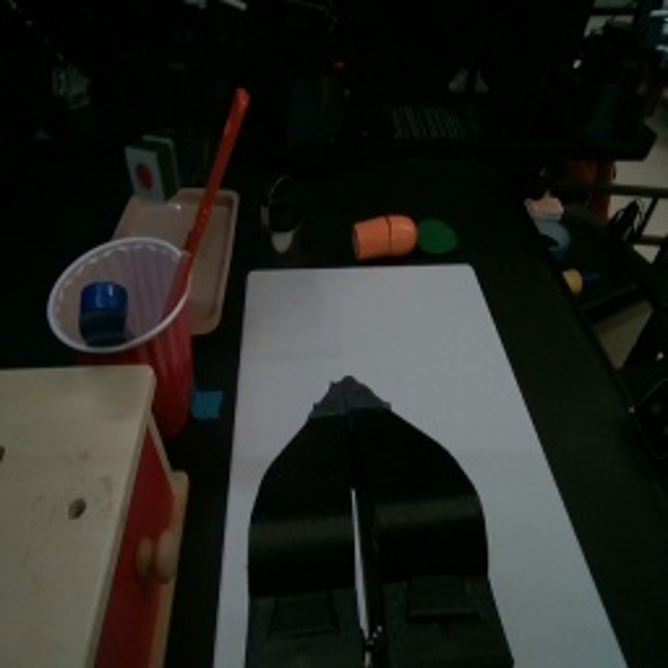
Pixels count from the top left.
Operator: At what distance from the camera does the spot at x=596, y=303 appear?
Robot: 0.706 m
Operator: Estimate depth: the spot at x=593, y=379.
Robot: 0.404 m
Operator: Answer this for the image: the spot at x=61, y=478 closer to the camera than the spot at x=491, y=369?
Robot: yes
Operator: How far from the spot at x=87, y=330 is the spot at x=499, y=557?
Robot: 0.309 m
Operator: what is distance of the spot at x=405, y=186 to the camera
Robot: 0.596 m
Operator: How far back from the lens is the spot at x=87, y=330?
Robot: 0.235 m
Operator: Depth estimate for the spot at x=499, y=557, please.
Robot: 0.306 m
Operator: Now find how far the spot at x=596, y=303 is from the spot at x=593, y=379.
Robot: 0.371 m
